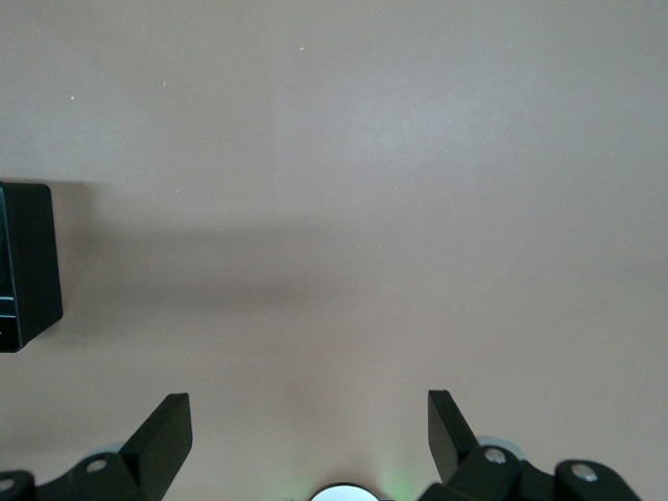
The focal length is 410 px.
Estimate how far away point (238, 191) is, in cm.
62.4
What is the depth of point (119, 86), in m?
0.597
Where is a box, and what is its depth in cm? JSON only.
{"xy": [22, 261], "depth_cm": 56.2}
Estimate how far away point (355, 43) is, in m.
0.576
